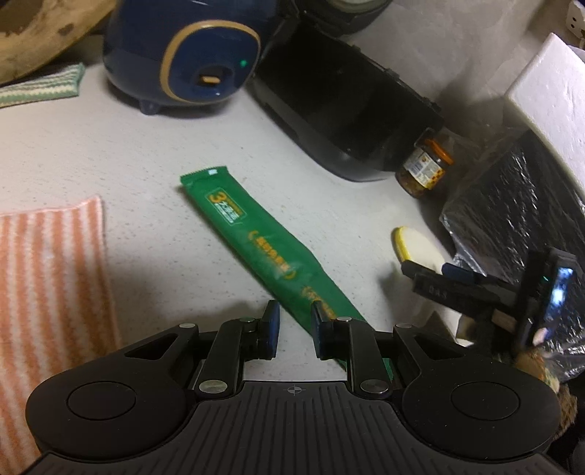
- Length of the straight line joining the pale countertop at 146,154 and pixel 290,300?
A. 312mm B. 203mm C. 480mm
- B
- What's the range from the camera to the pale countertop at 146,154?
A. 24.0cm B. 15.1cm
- A
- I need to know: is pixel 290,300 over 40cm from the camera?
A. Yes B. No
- B
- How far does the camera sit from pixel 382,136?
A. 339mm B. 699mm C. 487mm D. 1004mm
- A
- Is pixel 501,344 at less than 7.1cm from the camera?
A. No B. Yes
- A
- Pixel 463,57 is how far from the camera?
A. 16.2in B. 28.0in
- A
